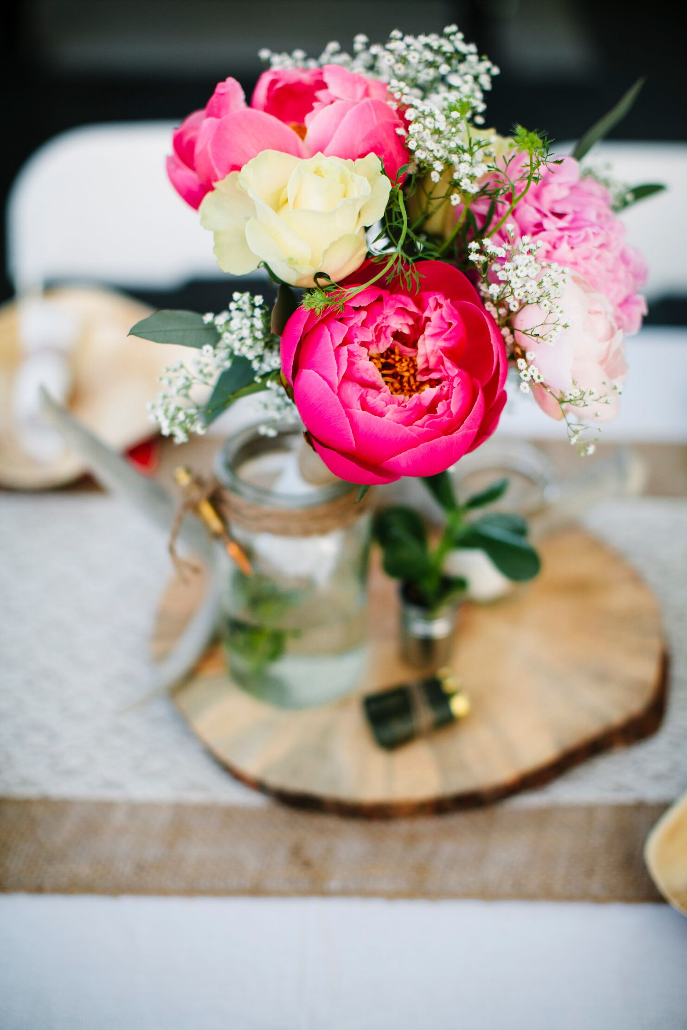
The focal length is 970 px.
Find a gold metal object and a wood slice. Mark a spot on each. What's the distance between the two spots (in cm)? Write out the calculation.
Gold metal object: pixel (214, 521), depth ≈ 55.1 cm
Wood slice: pixel (512, 682), depth ≈ 62.3 cm
Offset across the image ≈ 20.9 cm
Depth offset = 62.3 - 55.1 = 7.2 cm
Distance = sqrt(offset across the image^2 + depth offset^2) = sqrt(20.9^2 + 7.2^2) = 22.1 cm
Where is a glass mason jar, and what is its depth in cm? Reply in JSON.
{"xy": [292, 574], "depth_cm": 57.0}
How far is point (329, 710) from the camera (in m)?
0.609
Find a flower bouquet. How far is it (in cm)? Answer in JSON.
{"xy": [400, 277], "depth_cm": 42.2}
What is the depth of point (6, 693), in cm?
62.9
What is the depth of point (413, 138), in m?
0.418
